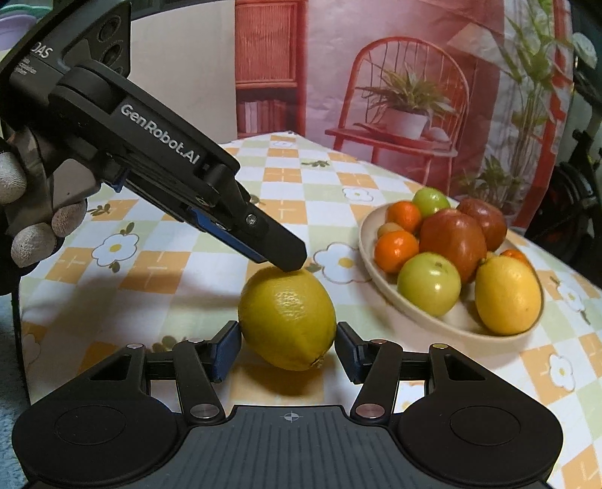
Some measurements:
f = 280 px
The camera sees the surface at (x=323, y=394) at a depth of 15 centimeters.
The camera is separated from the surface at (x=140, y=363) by 7 centimeters.
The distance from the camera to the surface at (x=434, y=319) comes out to 16 centimeters.
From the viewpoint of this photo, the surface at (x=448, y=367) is 8 centimeters away.
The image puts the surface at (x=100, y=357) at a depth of 16 centimeters.
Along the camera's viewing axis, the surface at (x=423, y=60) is 60 centimeters out.
